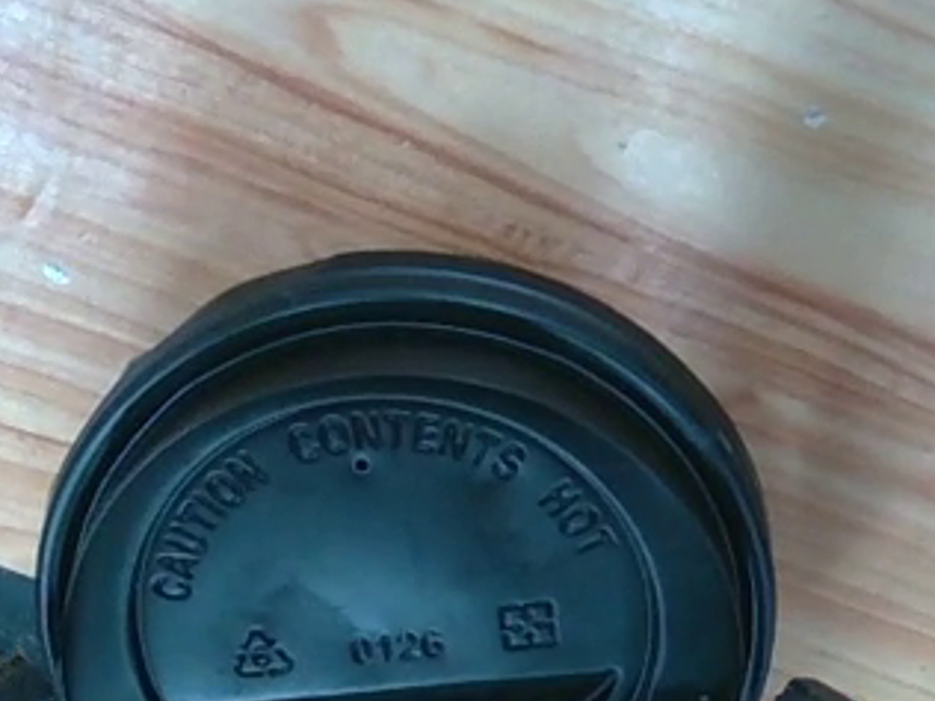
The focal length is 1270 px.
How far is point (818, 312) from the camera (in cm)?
14.2
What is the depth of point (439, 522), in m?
0.138
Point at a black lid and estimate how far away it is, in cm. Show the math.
Position in the image: (406, 560)
Edge pixels: (42, 604), (770, 604)
Size in pixels = 770 - 42 = 728 px
Actual size ≈ 8.4 cm
Depth = focal length · actual size / size in pixels = 1270 · 8.4 / 728 = 14.7 cm
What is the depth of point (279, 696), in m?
0.149
